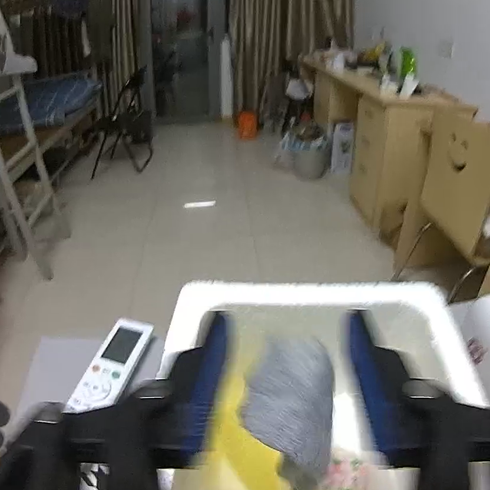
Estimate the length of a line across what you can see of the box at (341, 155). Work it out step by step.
True size: about 37.5 cm
Edges: (341, 174), (343, 122)
Size in pixels = sqrt((343 - 341)^2 + (174 - 122)^2) = 52 px
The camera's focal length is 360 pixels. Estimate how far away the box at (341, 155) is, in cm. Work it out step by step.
Distance from the camera = focal length * true size / size in pixels = 360 * 37.5 / 52 = 259.6 cm
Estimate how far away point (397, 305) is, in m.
0.226
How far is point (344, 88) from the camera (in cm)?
233.1
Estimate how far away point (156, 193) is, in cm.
228.6
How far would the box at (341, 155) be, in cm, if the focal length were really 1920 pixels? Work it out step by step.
Distance from the camera = focal length * true size / size in pixels = 1920 * 37.5 / 52 = 1384.6 cm
